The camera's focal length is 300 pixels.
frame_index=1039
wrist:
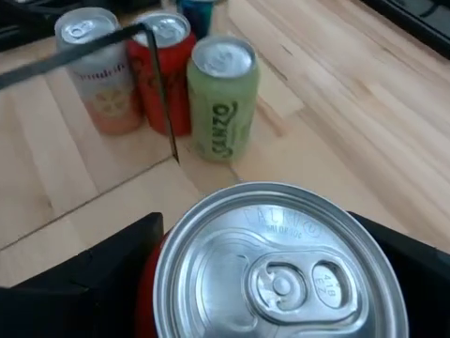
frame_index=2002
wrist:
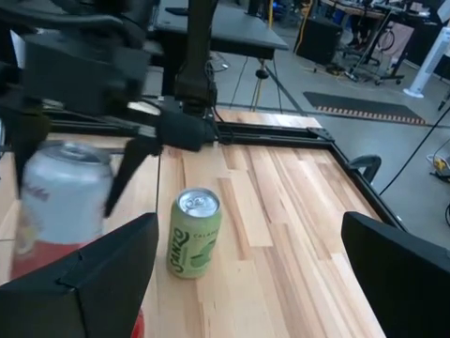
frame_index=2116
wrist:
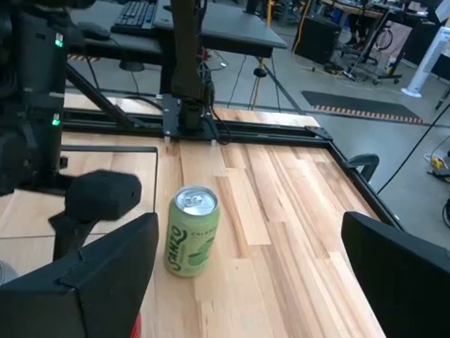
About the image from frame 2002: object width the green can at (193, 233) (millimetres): 62
